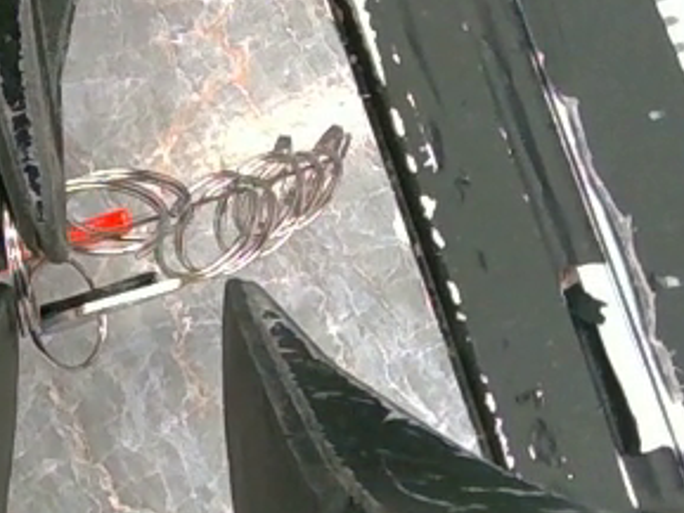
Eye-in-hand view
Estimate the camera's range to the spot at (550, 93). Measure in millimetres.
Roughly 410 millimetres

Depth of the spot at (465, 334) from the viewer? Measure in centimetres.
Roughly 39.5 centimetres

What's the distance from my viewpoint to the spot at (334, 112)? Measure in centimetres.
Roughly 39.4 centimetres

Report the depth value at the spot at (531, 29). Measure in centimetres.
Roughly 41.0 centimetres

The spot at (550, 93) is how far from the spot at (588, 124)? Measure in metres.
Roughly 0.018 metres

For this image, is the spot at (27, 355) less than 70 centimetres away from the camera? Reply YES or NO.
YES

